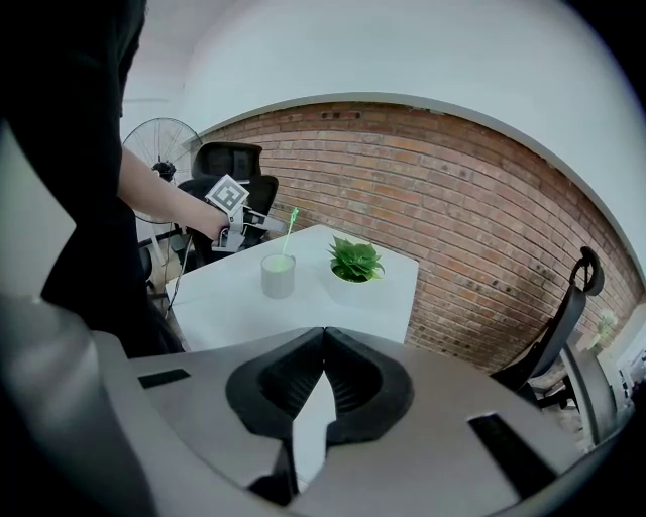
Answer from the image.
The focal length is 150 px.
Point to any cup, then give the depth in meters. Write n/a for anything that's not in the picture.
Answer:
[278, 276], 0.352 m
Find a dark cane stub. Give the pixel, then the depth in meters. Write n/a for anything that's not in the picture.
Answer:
n/a
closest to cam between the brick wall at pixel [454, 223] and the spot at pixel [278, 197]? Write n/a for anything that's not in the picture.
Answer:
the brick wall at pixel [454, 223]
